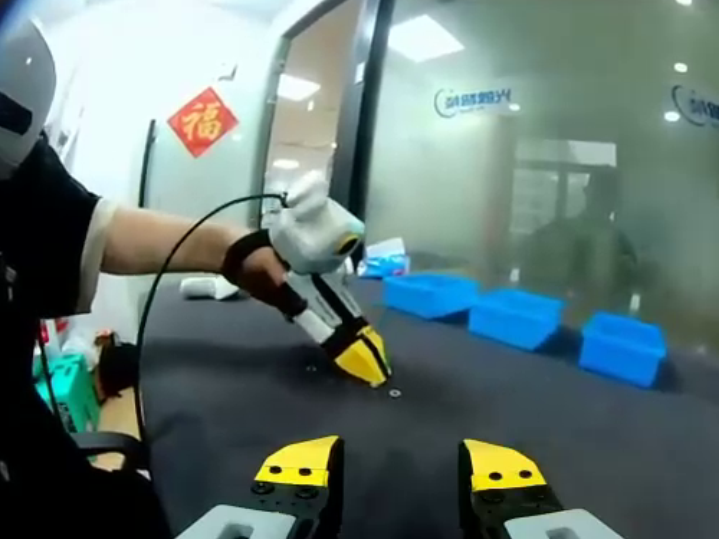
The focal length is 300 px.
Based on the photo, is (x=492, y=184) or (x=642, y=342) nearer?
(x=642, y=342)

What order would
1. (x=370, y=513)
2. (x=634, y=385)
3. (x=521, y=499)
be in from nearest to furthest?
(x=521, y=499) < (x=370, y=513) < (x=634, y=385)

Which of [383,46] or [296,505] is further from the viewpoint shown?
[383,46]

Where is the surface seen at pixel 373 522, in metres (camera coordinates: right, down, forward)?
(0.002, 0.128, 0.117)

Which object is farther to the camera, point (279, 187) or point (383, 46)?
point (279, 187)

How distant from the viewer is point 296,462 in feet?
0.264

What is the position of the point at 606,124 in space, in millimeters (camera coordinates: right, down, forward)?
(502, -333, 436)

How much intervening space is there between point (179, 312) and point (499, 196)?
2.335 ft

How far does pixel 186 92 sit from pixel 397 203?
1512 mm

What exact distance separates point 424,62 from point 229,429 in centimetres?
103.5

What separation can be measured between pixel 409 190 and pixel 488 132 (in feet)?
0.967

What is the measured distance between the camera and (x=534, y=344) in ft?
1.154

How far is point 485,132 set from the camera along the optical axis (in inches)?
26.49

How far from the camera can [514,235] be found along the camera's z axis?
63.6cm

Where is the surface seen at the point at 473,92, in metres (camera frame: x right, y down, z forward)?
(0.287, -0.489, 0.685)

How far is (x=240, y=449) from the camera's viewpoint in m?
0.167

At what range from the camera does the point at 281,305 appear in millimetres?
279

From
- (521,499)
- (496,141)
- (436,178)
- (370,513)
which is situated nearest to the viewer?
(521,499)

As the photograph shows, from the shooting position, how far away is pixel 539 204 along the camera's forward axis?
0.581m

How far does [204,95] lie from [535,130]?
1.744 m

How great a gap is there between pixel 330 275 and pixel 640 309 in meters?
0.590

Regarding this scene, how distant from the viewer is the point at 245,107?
1.595 m

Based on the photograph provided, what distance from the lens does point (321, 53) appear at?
136.5 centimetres
